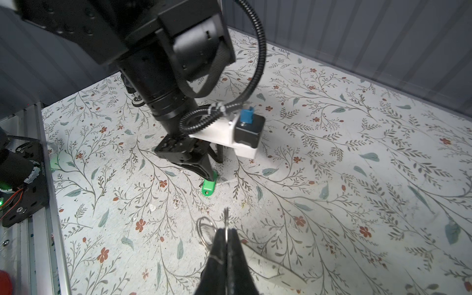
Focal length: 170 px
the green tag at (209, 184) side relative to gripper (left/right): left
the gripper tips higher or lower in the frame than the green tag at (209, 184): lower
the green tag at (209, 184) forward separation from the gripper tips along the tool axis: 18.0 centimeters
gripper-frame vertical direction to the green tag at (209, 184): down
